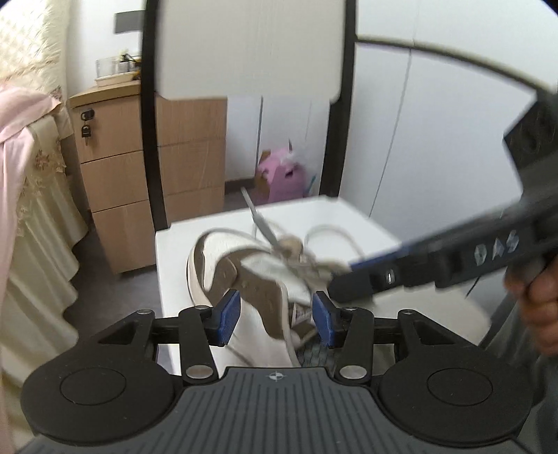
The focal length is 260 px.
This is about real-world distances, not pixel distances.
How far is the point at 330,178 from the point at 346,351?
44.8 centimetres

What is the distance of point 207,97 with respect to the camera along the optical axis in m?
0.318

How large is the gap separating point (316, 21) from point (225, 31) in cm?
15.4

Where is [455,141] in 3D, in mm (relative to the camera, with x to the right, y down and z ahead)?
(382, -197, 435)

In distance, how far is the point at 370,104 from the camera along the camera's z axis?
611 millimetres

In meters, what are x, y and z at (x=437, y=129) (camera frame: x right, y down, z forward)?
(0.357, -0.233, 0.466)

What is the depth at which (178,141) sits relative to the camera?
2.025 ft

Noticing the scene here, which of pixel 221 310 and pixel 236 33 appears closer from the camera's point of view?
pixel 221 310

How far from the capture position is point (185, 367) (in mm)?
62

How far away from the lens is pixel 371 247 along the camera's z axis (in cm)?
38.1

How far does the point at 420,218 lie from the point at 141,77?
24.89 inches

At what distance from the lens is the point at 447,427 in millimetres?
36

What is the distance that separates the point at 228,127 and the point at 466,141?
0.986 metres

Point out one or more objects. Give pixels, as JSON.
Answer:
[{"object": "shoe", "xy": [243, 275]}]

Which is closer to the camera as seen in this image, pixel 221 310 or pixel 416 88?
pixel 221 310

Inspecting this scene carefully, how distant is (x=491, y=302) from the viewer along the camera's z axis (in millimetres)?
410

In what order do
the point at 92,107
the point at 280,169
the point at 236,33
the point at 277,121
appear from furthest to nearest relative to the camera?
1. the point at 277,121
2. the point at 280,169
3. the point at 92,107
4. the point at 236,33

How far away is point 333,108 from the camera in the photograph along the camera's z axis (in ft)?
1.407
